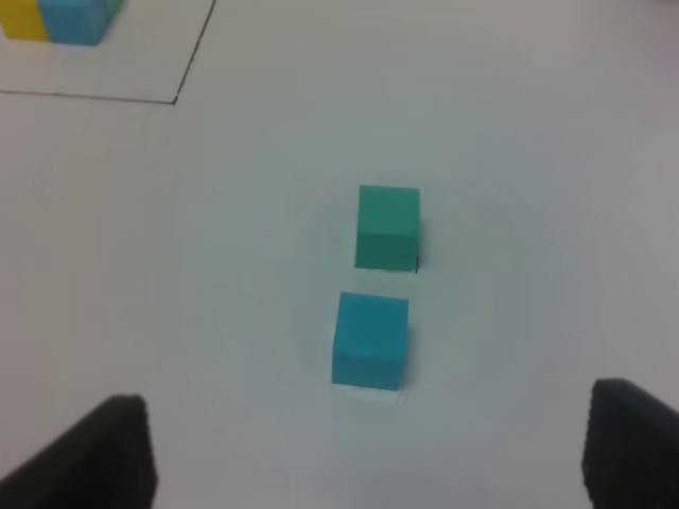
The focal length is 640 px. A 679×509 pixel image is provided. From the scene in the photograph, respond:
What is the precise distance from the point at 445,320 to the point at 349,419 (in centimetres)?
9.1

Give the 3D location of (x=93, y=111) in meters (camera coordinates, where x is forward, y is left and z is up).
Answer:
(0.519, 0.198, 0.115)

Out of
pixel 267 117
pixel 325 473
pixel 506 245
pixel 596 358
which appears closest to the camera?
pixel 325 473

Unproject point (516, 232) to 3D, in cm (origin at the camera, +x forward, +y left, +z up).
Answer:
(45.9, -12.3, 1.6)

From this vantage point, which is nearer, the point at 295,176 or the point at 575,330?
the point at 575,330

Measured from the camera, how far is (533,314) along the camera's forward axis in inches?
16.42

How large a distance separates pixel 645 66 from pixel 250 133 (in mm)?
361

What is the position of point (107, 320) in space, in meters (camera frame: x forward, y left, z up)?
(0.401, 0.144, -0.040)

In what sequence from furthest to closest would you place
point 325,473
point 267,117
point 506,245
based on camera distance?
point 267,117 > point 506,245 > point 325,473

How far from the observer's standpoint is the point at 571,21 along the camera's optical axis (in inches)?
24.71

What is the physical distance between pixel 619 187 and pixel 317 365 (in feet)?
0.895

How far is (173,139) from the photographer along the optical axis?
50.3 cm

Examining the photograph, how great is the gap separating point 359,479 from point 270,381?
0.251 ft

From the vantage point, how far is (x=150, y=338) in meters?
0.394

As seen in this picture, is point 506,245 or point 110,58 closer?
point 506,245

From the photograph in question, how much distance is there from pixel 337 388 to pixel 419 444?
56 mm

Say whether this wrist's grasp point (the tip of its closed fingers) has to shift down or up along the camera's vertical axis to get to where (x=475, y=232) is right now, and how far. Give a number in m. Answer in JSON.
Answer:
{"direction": "up", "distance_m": 0.046}

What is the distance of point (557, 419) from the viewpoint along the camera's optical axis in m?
0.373

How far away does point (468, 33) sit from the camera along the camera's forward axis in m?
0.608

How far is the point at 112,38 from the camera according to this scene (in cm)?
58.0

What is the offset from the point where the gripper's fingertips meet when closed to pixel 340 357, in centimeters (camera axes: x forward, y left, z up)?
(23.9, 0.3, -2.7)

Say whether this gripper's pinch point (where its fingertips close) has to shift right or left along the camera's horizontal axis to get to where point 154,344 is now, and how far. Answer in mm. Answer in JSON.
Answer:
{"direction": "left", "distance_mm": 116}

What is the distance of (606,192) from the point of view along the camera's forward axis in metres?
0.487

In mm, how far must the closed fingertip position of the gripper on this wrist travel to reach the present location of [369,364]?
241

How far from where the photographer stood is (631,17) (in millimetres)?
636

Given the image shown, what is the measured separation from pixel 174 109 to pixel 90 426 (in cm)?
45.8

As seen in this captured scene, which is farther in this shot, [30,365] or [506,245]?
[506,245]
